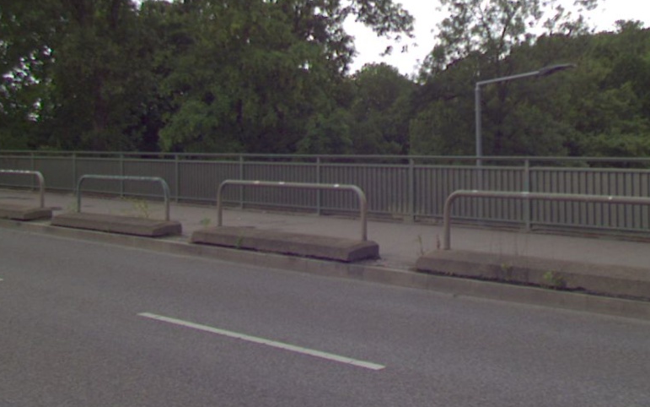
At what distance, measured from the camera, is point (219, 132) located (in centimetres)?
2970

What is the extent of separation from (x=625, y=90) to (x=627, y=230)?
4839cm

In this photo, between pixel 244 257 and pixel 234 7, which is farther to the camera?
pixel 234 7

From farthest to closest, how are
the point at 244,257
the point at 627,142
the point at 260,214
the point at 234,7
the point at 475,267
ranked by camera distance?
1. the point at 627,142
2. the point at 234,7
3. the point at 260,214
4. the point at 244,257
5. the point at 475,267

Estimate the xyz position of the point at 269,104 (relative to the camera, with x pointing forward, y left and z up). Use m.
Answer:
(29.12, 1.89, 3.35)

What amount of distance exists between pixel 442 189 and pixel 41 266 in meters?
6.91

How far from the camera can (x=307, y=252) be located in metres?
11.1

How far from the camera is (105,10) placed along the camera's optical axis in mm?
36049

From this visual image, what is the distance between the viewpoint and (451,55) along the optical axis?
37.5 metres

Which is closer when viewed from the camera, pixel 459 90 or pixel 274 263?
pixel 274 263

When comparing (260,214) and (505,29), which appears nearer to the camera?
(260,214)

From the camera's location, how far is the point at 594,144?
50120 mm

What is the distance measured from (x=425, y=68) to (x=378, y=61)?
2.68m

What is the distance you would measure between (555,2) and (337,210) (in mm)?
24777

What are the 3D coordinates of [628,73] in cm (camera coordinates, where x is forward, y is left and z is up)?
(6248, -2322, 953)

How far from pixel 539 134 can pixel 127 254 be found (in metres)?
26.3

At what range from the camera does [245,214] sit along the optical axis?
18959 mm

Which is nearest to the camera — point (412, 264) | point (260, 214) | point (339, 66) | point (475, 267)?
point (475, 267)

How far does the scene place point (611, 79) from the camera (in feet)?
207

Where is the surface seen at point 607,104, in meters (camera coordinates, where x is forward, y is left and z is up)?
(53.68, -18.50, 6.27)

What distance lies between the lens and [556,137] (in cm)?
3669

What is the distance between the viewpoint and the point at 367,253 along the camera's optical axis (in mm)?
10887

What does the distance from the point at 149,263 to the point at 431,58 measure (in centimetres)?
2843
